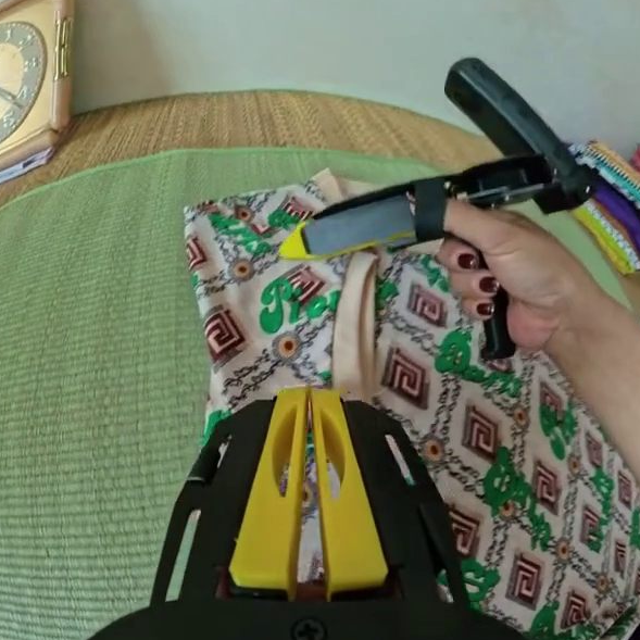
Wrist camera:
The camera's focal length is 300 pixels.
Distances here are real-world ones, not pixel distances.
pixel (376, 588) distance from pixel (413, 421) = 18.3 cm
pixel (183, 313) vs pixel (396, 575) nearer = pixel (396, 575)
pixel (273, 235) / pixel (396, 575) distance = 29.6 cm
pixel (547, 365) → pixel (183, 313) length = 37.5 cm
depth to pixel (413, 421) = 22.1 cm
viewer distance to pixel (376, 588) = 4.8 cm
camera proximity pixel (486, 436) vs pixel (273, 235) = pixel (486, 436)
